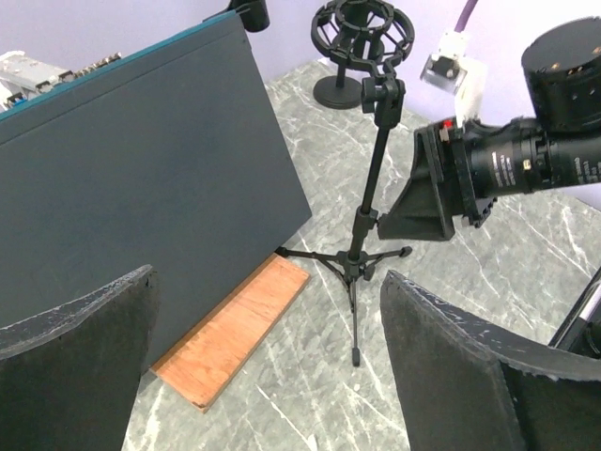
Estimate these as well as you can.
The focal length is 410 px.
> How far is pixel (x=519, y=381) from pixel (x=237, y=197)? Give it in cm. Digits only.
45
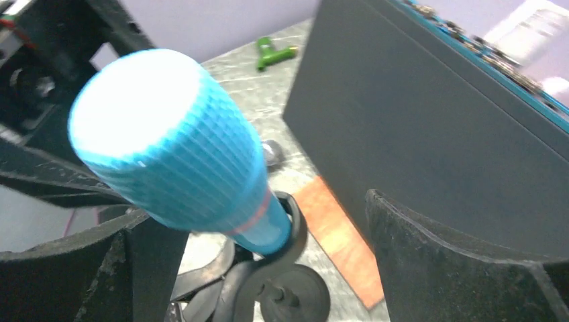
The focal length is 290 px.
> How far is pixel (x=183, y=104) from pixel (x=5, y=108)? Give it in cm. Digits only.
19
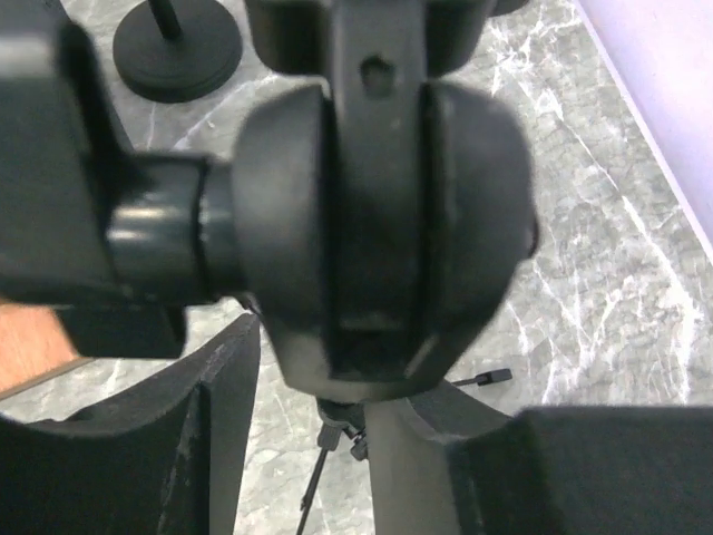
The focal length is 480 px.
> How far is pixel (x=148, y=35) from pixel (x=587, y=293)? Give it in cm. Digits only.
40
